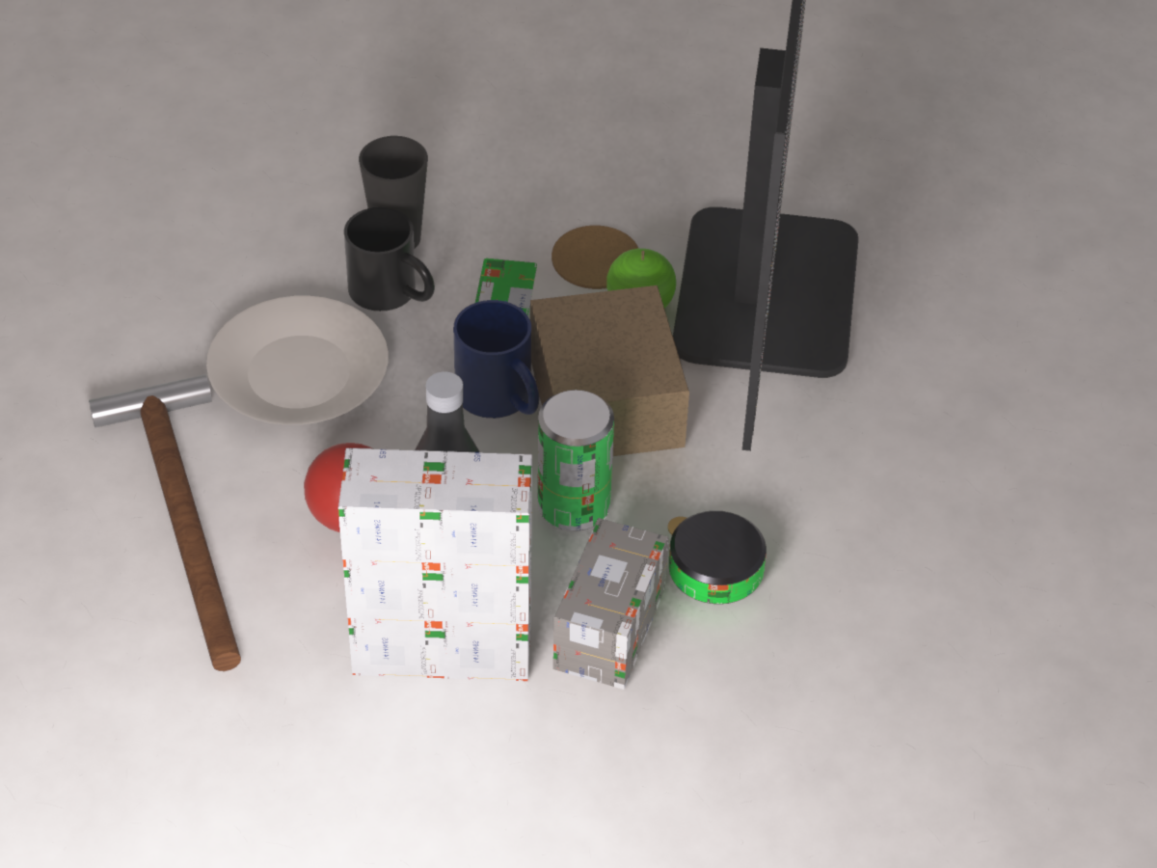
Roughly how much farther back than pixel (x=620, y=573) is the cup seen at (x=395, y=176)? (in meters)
approximately 0.36m
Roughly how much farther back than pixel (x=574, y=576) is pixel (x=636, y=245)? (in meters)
approximately 0.38m
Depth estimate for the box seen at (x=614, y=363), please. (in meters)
approximately 2.18m
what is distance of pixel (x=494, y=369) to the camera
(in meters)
approximately 2.19m
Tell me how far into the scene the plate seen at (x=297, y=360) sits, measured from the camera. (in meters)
approximately 2.28m
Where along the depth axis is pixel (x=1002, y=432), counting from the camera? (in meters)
approximately 2.24m
